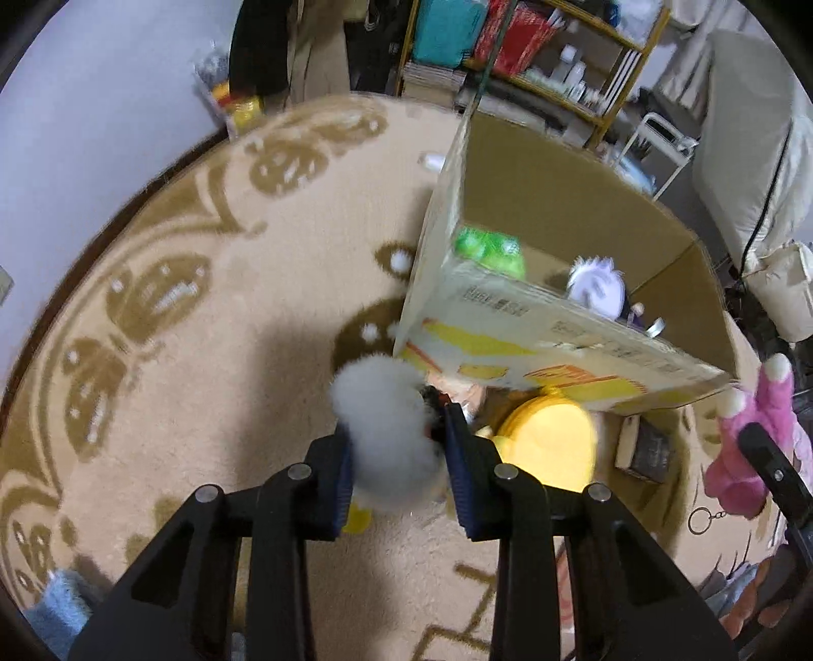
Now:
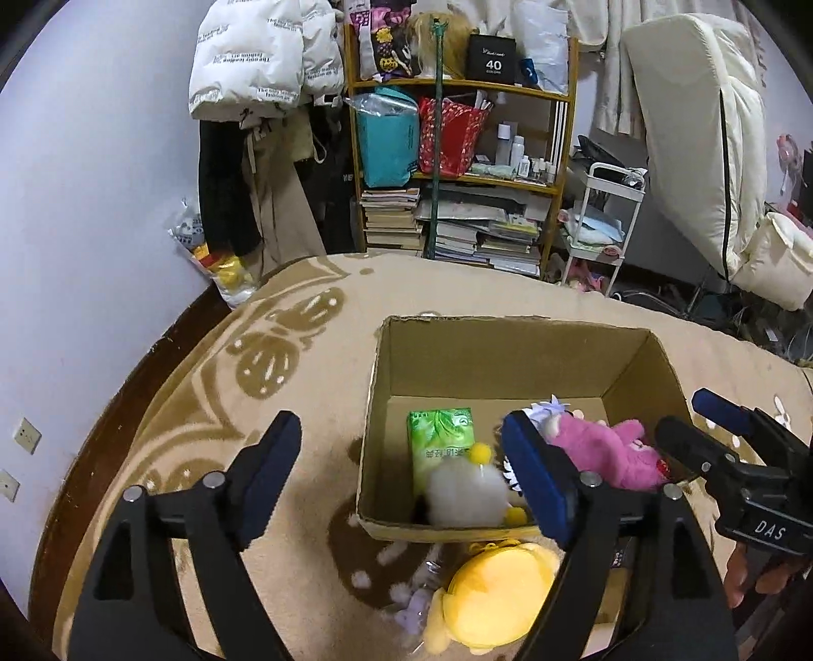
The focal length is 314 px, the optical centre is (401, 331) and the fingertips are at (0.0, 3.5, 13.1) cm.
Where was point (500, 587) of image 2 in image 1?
[553, 443]
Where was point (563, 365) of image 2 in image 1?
[615, 237]
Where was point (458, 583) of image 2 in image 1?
[508, 426]
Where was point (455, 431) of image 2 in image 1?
[506, 257]
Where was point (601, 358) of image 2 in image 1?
[650, 245]
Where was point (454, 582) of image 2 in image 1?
[506, 426]
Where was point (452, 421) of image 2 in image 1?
[503, 246]
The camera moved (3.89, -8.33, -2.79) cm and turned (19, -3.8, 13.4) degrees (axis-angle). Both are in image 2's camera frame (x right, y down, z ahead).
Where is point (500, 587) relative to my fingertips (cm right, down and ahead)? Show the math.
Match in image 1: (553, 443)
Lens distortion: too large to triangulate
Estimated depth ≈ 14.7 cm
Right of the camera ≈ 6.5 cm
Down from the camera ≈ 16.8 cm
From the fingertips = (right, down, depth) − fingertips = (6.5, 16.8, 14.7) − (0.0, 3.5, 13.1) = (6.5, 13.3, 1.6) cm
Would the fingertips close on that exact spot? no
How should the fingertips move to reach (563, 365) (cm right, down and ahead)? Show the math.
Match in image 1: (615, 237)
Lens distortion: too large to triangulate
Estimated depth ≈ 25.6 cm
Right of the camera ≈ 14.6 cm
Down from the camera ≈ 3.1 cm
From the fingertips = (right, down, depth) − fingertips = (14.6, 3.1, 25.6) − (0.0, 3.5, 13.1) = (14.6, -0.4, 12.5) cm
Would the fingertips close on that exact spot? no
